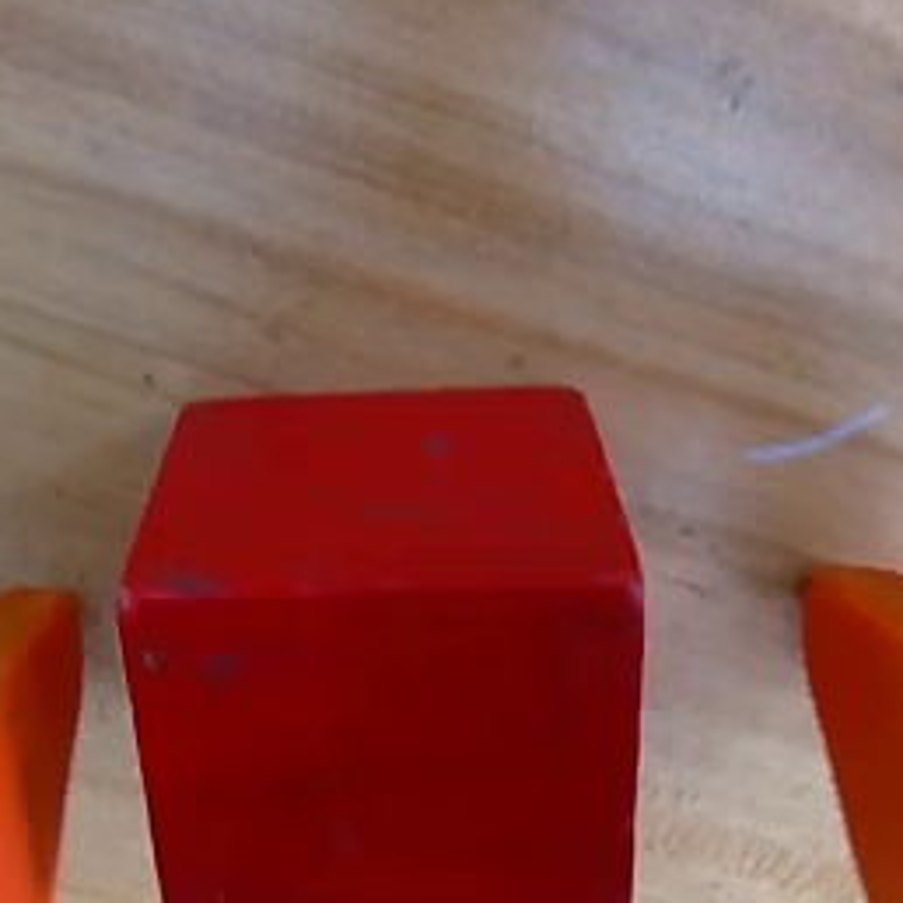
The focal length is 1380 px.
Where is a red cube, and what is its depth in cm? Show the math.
Location: (383, 593)
Endpoints: (130, 692), (637, 676)
Span in pixels = √((637 − 130)² + (692 − 676)²) = 507 px
Real span ≈ 3.8 cm
Depth = focal length × real span ÷ span in pixels = 1380 × 3.8 ÷ 507 = 10.3 cm
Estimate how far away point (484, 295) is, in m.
0.13
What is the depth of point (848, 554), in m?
0.15
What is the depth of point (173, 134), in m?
0.13
